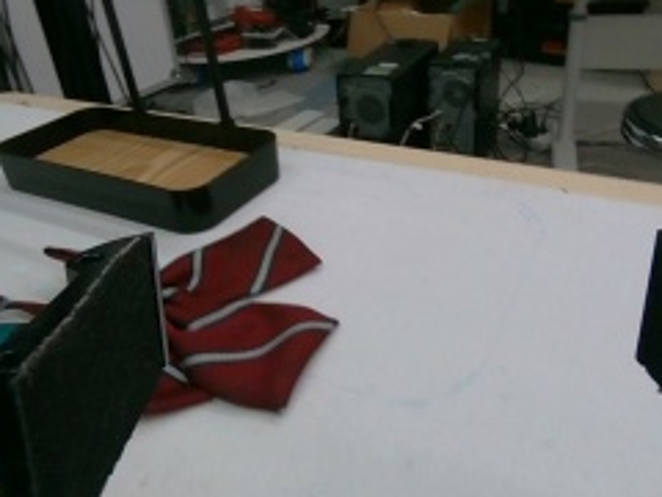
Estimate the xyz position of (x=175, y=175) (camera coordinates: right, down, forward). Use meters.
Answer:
(-0.108, -0.051, 0.417)

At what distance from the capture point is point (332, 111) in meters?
2.460

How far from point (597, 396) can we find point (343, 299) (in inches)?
4.81

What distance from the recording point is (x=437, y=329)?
0.274 metres

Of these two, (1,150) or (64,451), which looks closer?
(64,451)

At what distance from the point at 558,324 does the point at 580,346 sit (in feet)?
0.051

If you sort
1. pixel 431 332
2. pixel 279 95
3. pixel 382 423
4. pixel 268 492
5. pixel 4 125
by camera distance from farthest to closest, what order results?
pixel 279 95
pixel 4 125
pixel 431 332
pixel 382 423
pixel 268 492

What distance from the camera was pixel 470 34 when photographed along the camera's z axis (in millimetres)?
2590

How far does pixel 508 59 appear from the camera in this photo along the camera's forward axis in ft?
9.084

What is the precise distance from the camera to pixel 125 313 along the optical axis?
8.7 cm

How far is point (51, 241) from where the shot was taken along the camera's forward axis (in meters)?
0.374

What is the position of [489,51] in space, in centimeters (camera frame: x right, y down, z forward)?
(48.1, -59.7, 180.0)

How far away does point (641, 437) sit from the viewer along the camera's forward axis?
215 mm

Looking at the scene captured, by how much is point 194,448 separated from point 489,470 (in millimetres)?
109

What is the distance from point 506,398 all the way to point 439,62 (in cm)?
162.9

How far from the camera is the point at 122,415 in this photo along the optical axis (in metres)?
0.085

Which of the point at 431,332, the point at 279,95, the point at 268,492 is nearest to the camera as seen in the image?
the point at 268,492

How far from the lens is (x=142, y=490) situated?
214 mm

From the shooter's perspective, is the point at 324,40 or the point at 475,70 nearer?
the point at 475,70

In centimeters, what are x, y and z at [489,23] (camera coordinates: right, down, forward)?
(72.9, -103.2, 272.5)

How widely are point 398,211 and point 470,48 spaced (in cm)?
162.5

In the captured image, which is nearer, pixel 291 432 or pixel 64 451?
pixel 64 451

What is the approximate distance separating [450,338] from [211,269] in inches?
5.14
